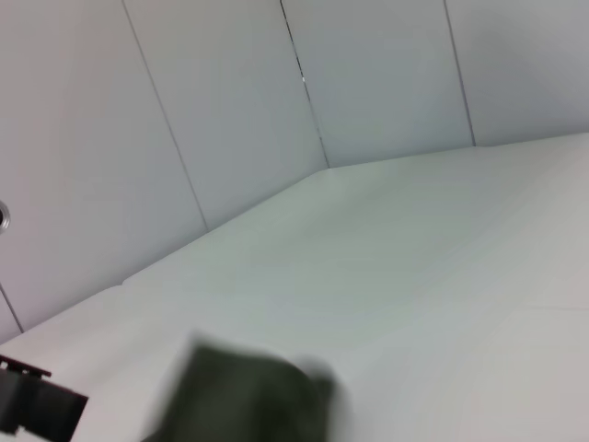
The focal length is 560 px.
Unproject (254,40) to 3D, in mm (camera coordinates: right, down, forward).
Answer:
(-99, -404, 1236)

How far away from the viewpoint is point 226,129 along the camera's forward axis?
1.177 meters

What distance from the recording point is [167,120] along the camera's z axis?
107.3cm

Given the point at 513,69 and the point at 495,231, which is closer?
the point at 495,231

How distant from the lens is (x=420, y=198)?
88.1 cm

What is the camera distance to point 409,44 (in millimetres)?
1102

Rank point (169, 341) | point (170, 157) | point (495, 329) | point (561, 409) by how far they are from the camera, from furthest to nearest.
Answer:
point (170, 157)
point (169, 341)
point (495, 329)
point (561, 409)

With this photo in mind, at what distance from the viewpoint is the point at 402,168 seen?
3.624 feet

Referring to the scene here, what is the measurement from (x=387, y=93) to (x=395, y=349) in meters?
0.807

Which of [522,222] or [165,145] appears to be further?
[165,145]

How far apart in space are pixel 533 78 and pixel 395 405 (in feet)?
2.488

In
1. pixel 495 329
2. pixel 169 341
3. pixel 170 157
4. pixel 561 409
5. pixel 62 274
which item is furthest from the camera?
pixel 170 157

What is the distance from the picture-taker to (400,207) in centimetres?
86.4

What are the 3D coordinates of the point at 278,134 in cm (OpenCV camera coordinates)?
(-4.9, -20.3, 128.0)

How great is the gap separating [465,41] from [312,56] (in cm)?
37.7

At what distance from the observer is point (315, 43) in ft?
4.137

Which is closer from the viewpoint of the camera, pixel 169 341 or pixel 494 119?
pixel 169 341

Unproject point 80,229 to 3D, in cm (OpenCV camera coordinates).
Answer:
(-36.7, 1.1, 94.1)

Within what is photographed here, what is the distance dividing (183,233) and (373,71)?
1.705 feet

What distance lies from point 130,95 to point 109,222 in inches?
9.32

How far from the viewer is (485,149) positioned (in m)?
1.043

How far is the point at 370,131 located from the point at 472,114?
0.249 meters

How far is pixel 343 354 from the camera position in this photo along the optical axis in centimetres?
49.3
